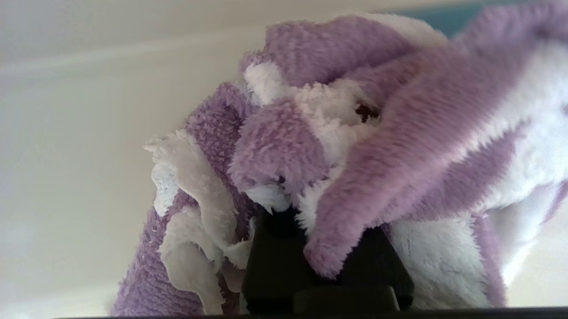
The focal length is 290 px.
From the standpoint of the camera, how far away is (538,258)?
145 millimetres

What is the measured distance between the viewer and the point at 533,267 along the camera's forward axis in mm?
144

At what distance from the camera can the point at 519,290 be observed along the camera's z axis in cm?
14.4
